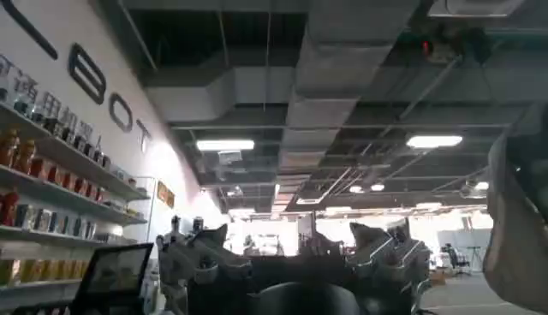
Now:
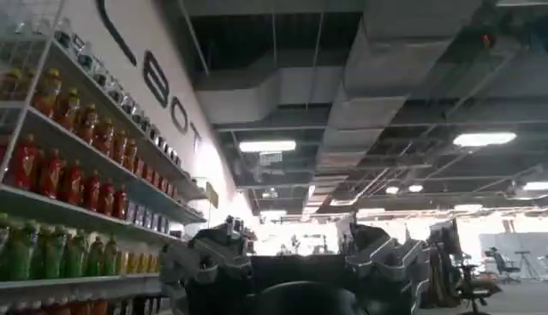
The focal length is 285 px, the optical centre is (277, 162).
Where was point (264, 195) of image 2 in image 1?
[229, 194]
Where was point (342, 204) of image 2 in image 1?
[308, 202]
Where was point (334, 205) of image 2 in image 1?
[301, 204]
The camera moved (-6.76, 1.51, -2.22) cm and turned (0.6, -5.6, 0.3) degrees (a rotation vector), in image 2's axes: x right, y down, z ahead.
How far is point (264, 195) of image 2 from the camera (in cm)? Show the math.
Same point in image 1: (229, 194)
Lens distortion: small
With the camera's turn undone = (229, 194) rotated by (-0.6, 5.6, -0.3) degrees = (257, 197)
Disparity in x = 257 - 264 = -7 px, too small to triangulate
Estimated depth ≈ 216.6 cm
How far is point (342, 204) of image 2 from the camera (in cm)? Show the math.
Same point in image 1: (308, 202)
Lens distortion: small
With the camera's turn undone = (308, 202) rotated by (-0.6, 5.6, -0.3) degrees = (337, 205)
Disparity in x = 337 - 342 = -5 px, too small to triangulate
Estimated depth ≈ 218.3 cm
